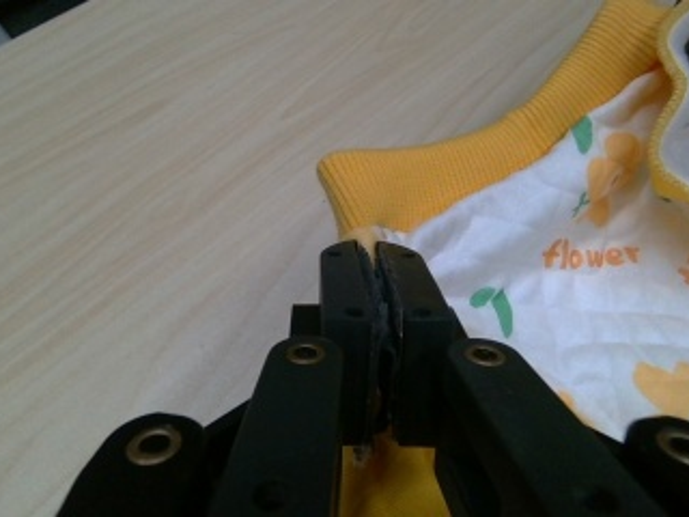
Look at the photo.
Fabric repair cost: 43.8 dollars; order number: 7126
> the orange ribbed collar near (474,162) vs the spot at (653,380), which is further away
the spot at (653,380)
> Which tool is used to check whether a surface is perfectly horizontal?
A spirit level
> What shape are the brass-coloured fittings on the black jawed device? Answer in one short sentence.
They are round.
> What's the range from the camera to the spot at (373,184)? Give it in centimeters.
around 10 cm
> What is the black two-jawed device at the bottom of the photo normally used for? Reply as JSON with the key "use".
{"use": "gripping and picking up objects"}
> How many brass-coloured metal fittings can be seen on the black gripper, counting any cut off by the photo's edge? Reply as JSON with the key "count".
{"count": 4}
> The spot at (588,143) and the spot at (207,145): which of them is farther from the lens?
the spot at (207,145)
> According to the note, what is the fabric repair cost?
43.8 dollars
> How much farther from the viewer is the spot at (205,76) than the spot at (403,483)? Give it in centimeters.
around 18 cm
